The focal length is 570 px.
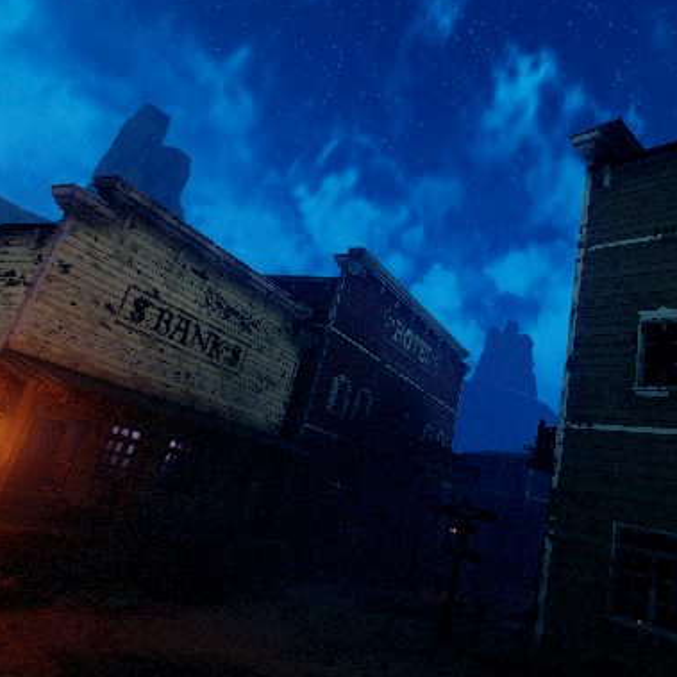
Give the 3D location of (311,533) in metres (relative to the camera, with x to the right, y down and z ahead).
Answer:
(-0.83, 7.05, 22.33)

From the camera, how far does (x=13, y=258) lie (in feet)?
48.5

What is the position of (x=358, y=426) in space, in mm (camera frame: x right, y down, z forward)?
(971, 3671, 25321)

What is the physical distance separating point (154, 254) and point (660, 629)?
14374mm

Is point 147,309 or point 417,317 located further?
point 417,317

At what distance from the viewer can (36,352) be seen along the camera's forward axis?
1421cm

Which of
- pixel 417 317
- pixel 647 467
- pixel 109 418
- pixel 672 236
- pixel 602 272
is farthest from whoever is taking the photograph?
pixel 417 317

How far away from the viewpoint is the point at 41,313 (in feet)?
46.6

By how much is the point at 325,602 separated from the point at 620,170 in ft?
45.7

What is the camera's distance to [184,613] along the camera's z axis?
42.3 ft

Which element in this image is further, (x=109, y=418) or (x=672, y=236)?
(x=109, y=418)

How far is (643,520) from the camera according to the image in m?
9.57

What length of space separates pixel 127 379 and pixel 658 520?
13.0 metres

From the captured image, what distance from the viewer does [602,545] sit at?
999cm

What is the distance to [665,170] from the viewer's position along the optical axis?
11.2m

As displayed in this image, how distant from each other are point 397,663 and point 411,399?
19.4 m

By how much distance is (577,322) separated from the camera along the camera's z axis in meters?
11.8

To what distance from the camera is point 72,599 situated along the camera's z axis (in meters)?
12.1

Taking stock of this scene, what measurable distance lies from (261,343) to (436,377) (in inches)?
624

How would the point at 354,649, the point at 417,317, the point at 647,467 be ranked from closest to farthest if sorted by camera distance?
the point at 647,467 → the point at 354,649 → the point at 417,317

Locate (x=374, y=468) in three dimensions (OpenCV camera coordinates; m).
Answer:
(1.85, 6.10, 28.11)

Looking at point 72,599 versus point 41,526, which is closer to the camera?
point 72,599

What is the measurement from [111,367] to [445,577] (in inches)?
679
